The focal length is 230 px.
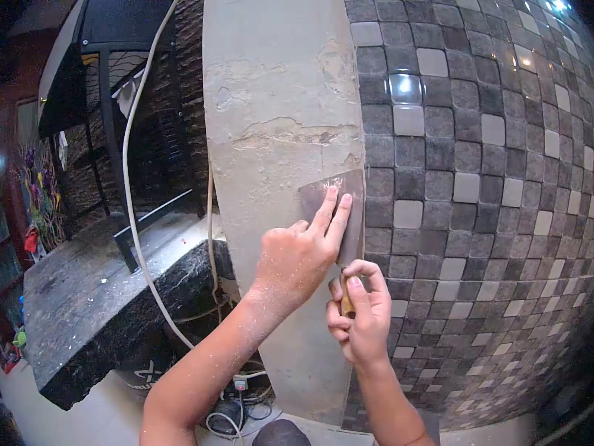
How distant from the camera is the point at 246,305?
0.757 feet

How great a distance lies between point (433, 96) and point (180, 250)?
0.496m

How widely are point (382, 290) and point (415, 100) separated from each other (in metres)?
0.240

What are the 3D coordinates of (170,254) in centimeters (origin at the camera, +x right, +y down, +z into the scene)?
(-25.5, 6.2, 40.6)

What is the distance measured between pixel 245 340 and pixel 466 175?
333 mm

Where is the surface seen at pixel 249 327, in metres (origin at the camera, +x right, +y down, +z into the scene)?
(-0.051, 0.111, 0.221)

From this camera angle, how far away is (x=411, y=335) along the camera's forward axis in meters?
0.344

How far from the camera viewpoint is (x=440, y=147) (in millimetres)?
233

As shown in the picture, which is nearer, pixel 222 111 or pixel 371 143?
pixel 371 143

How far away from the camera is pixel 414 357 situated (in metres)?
0.358

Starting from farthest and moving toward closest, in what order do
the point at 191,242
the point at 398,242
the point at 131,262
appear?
1. the point at 191,242
2. the point at 131,262
3. the point at 398,242

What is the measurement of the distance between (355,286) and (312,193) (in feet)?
0.465

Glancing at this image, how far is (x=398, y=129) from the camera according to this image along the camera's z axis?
24.6 cm

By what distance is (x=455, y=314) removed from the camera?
11.77 inches

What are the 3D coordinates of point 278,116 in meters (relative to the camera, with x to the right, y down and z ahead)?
(-0.027, -0.153, 0.304)

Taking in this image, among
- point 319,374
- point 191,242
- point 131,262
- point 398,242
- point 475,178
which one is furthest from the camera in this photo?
point 319,374

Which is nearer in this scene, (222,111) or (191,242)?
(222,111)

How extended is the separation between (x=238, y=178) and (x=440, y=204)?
0.307 meters

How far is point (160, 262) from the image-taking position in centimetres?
37.8

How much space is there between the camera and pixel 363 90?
24.2 cm

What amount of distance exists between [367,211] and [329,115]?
141 millimetres

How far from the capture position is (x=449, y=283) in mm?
288

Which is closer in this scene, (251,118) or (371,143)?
(371,143)
